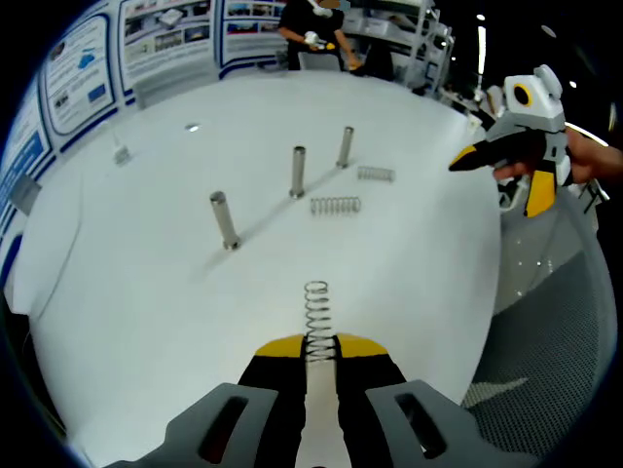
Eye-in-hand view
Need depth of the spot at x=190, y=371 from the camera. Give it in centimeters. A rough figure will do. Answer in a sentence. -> The z-distance from the camera to the spot at x=190, y=371 is 11 centimeters.
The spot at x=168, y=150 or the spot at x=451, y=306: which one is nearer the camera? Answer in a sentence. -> Of the spot at x=168, y=150 and the spot at x=451, y=306, the shallower in depth is the spot at x=451, y=306.
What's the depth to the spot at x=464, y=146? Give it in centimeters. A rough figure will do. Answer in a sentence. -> Along the camera's viewing axis, the spot at x=464, y=146 is 46 centimeters out.
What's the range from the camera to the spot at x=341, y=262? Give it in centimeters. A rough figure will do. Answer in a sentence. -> The estimated depth of the spot at x=341, y=262 from the camera is 18 centimeters.
